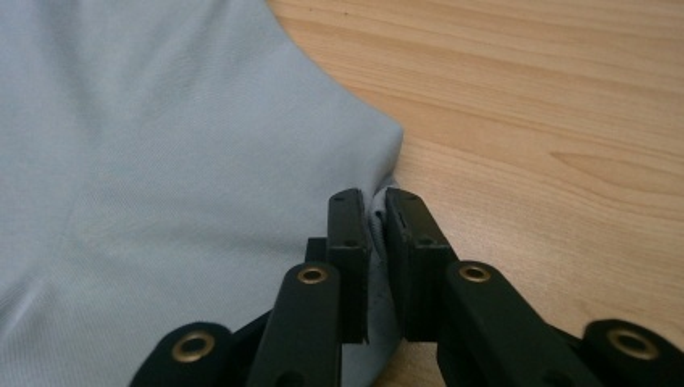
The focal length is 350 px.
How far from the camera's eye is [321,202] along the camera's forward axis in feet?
0.34

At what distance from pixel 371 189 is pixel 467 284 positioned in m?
0.05

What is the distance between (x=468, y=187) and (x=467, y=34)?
86mm

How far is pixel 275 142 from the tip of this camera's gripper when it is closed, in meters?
0.05

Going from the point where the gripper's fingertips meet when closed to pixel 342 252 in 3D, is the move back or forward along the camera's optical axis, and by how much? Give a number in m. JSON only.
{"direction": "back", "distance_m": 0.037}

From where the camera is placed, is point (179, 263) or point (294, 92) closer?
point (179, 263)

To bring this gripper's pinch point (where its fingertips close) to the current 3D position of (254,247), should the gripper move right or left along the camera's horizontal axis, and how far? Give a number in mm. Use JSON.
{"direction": "left", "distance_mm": 33}

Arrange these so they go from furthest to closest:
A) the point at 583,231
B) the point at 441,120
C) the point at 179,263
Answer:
the point at 441,120, the point at 583,231, the point at 179,263

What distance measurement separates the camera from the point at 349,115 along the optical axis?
142 mm

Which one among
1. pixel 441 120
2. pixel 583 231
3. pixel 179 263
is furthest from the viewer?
pixel 441 120

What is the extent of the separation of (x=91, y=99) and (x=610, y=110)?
218mm

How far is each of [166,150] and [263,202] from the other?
5.5 centimetres

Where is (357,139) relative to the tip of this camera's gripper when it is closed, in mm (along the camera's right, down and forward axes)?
(-3, -28, 14)

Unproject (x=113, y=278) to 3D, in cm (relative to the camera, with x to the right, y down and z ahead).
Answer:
(-6.0, 2.2, 9.2)

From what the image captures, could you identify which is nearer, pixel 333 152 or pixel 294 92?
pixel 333 152

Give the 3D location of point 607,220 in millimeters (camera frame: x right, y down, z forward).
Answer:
(95, 9, 123)

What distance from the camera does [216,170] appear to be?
12.9 cm

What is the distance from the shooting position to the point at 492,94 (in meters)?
0.15

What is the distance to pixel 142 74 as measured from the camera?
0.494ft

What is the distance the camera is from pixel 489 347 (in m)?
0.05

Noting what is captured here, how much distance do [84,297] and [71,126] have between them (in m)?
0.08

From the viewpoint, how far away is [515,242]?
0.12m

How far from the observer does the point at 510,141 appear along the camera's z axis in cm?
13.9

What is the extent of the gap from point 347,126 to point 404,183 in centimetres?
3.6

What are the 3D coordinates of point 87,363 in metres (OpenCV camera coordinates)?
(-0.060, 0.040, 0.082)

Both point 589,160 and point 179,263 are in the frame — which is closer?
point 179,263

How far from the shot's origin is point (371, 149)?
11.5 cm
